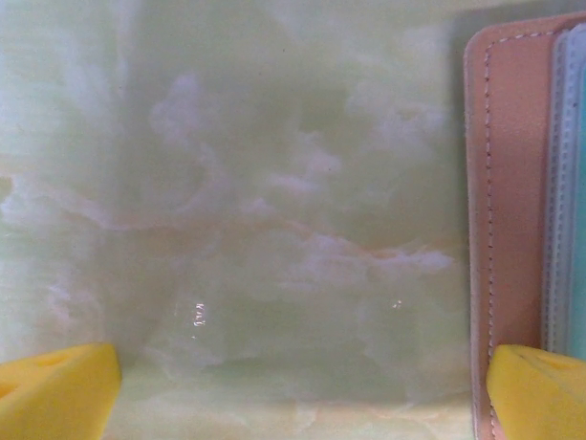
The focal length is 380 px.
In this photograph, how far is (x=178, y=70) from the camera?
0.262 ft

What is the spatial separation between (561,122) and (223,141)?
71mm

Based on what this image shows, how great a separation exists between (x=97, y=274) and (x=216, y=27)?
0.205 ft

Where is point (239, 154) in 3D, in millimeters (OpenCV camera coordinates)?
(-12, -15, 84)

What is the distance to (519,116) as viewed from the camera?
0.077m

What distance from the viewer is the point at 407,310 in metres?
0.092

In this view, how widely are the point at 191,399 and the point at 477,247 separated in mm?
81

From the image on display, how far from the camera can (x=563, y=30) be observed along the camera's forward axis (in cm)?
7.4

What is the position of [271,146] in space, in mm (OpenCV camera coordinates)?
(-5, -16, 83)

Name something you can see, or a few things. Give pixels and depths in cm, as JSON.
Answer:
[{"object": "card holder", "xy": [504, 231], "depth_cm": 8.3}]

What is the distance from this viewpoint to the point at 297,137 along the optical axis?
8.3 cm

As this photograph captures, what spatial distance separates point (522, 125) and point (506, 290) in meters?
0.037

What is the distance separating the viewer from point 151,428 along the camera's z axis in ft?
0.326

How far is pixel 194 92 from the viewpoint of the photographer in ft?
0.265

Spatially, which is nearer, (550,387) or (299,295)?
(550,387)

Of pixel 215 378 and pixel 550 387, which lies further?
pixel 215 378

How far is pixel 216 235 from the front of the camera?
8.8cm

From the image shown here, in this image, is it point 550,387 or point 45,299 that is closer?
point 550,387
